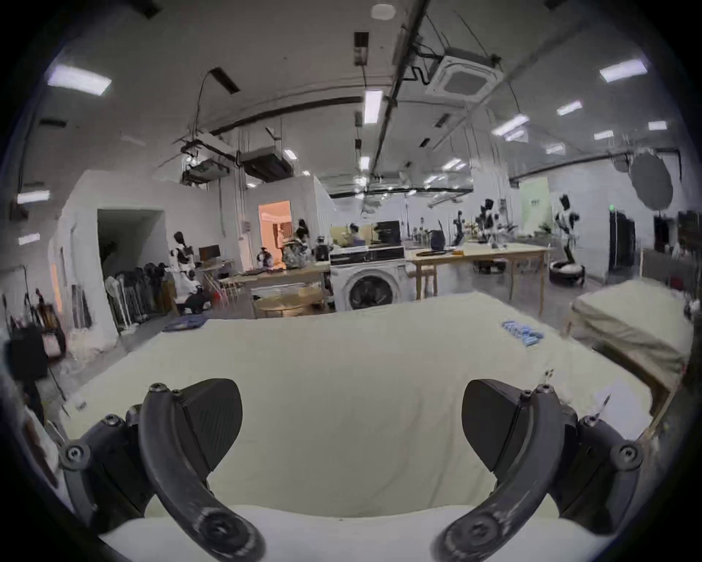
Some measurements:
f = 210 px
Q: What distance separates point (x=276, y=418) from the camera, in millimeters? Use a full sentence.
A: In camera coordinates, point (x=276, y=418) has a depth of 425 mm.
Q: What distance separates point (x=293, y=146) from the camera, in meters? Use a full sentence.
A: Point (x=293, y=146) is at a depth of 7.162 m.
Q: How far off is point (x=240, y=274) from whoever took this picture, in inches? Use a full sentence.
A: The distance from the camera to point (x=240, y=274) is 72.8 in.
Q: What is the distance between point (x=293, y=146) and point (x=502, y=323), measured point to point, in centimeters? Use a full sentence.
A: The Euclidean distance from point (x=293, y=146) to point (x=502, y=323) measures 911.1 cm.
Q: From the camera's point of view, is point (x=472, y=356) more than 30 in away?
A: No.
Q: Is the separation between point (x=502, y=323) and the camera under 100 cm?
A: Yes.
